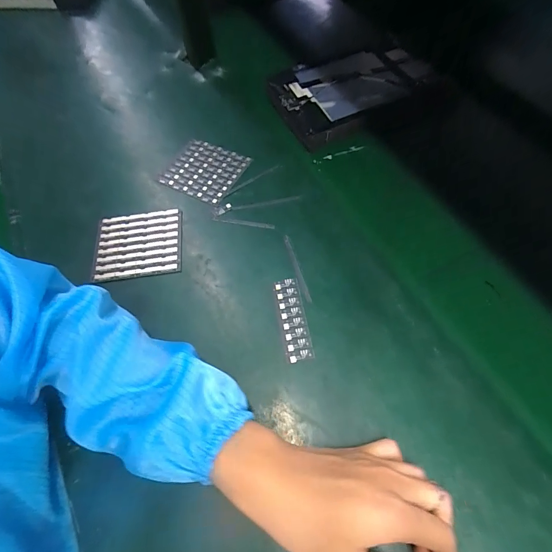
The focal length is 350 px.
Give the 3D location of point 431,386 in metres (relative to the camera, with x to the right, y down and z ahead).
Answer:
(0.153, 0.108, 0.341)

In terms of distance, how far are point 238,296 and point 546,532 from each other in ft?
1.117

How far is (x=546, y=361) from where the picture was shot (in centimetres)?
35.1

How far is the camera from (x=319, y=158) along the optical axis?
0.490 meters

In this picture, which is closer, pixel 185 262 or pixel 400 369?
pixel 400 369

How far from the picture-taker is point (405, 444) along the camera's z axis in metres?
0.317

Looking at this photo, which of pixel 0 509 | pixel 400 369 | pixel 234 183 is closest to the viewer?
pixel 0 509

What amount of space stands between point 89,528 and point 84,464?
0.052m

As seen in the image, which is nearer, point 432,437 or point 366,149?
point 432,437

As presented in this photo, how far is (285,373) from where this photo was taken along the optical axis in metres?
0.352

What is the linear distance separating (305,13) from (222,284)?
0.691 metres

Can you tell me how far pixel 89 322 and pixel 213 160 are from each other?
0.976ft

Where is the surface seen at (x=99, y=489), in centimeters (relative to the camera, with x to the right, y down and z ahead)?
(-16.2, 19.6, 31.9)

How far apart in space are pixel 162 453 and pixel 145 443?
0.57 inches

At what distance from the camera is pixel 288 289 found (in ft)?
1.286

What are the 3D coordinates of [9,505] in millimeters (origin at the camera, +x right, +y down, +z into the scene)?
(-204, 176, 265)

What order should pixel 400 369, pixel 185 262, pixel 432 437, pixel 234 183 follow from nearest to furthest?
pixel 432 437 < pixel 400 369 < pixel 185 262 < pixel 234 183

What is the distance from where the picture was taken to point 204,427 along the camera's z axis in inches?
10.00

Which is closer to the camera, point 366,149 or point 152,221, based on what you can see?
point 152,221

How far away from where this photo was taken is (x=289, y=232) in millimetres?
443

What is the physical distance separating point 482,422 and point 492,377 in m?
0.048

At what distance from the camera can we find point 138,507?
1.041 feet

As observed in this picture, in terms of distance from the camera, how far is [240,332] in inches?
14.69
